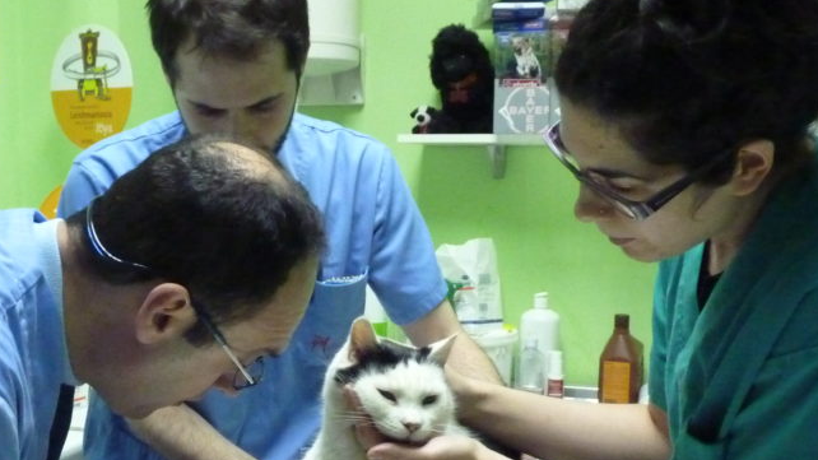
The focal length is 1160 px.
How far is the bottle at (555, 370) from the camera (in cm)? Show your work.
Edges: (556, 349), (553, 396)
Real size ≈ 8.8 cm
Size in pixels = √((556 - 553)² + (396 - 349)²) = 47 px
Distance = focal length × real size / size in pixels = 1160 × 8.8 / 47 = 217.2 cm
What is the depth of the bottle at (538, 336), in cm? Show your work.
Edges: (542, 291), (538, 393)
Real size ≈ 19.5 cm
Size in pixels = √((542 - 538)² + (393 - 291)²) = 102 px
Distance = focal length × real size / size in pixels = 1160 × 19.5 / 102 = 221.8 cm
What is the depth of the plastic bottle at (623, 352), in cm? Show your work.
Edges: (623, 312), (620, 404)
Real size ≈ 16.9 cm
Size in pixels = √((623 - 620)² + (404 - 312)²) = 92 px
Distance = focal length × real size / size in pixels = 1160 × 16.9 / 92 = 213.1 cm
